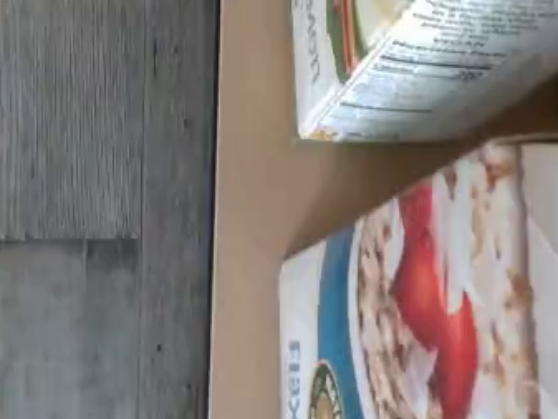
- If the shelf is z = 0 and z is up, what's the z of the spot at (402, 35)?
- Its height is 13.0 cm.
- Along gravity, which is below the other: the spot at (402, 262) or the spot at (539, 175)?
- It's the spot at (402, 262).
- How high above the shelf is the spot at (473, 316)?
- It's 18.8 cm up.
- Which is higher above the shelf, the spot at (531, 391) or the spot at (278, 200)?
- The spot at (531, 391) is higher.
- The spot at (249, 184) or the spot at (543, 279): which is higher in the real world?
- It's the spot at (543, 279).
